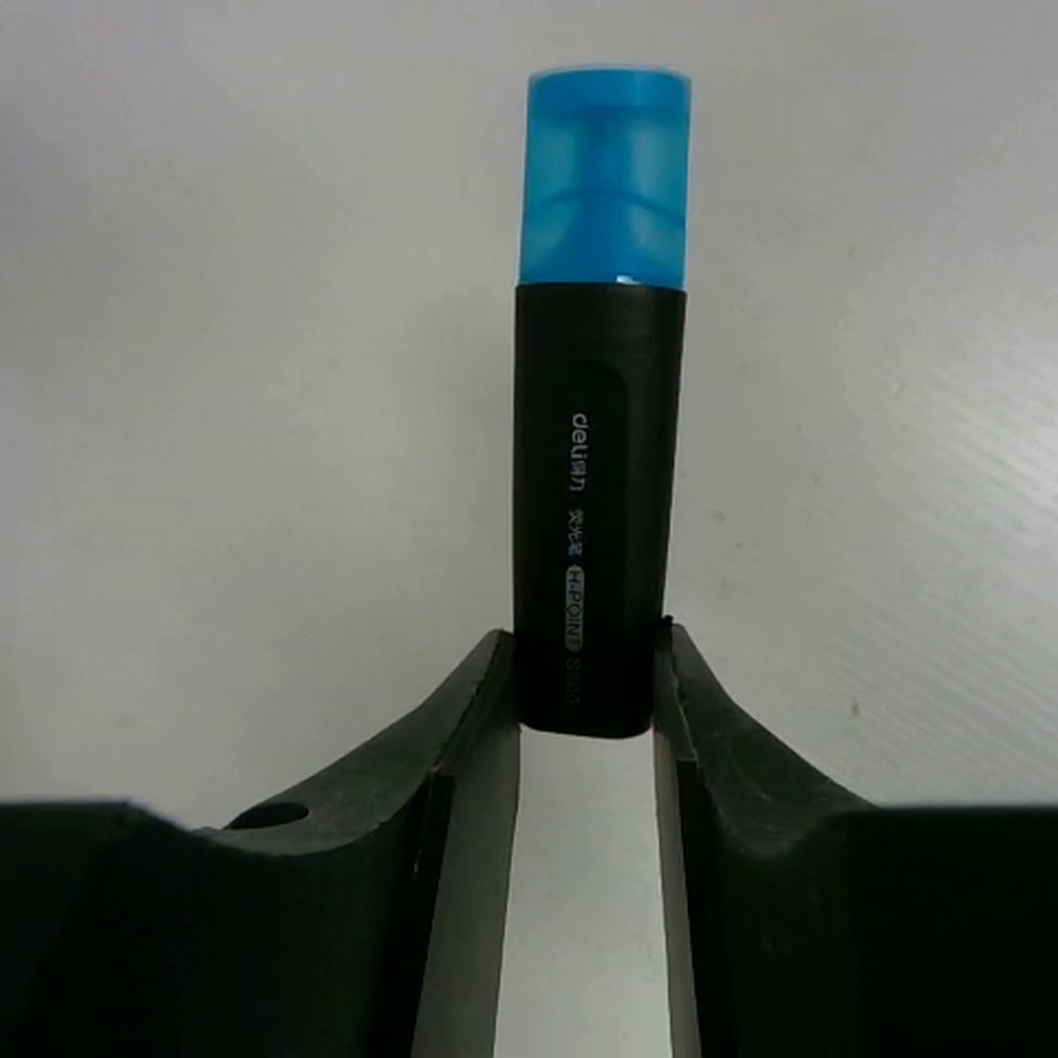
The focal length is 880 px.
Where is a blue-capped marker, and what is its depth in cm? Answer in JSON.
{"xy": [600, 298], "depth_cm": 12.7}
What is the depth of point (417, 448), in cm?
26.6
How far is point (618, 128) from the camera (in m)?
0.125
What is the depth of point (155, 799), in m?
0.279
